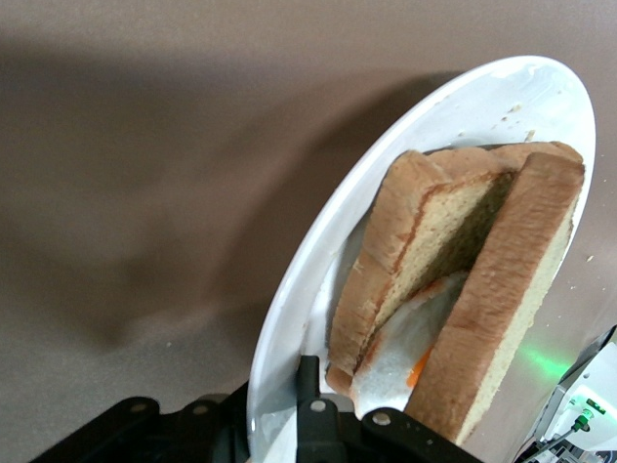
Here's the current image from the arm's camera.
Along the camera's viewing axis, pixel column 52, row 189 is 3.6 in out.
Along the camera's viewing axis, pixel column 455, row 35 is 5.7 in out.
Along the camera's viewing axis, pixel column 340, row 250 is 5.5 in out.
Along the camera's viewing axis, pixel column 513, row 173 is 5.3 in out.
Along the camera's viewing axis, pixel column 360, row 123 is 5.4 in out.
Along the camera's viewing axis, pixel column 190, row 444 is 3.7 in out.
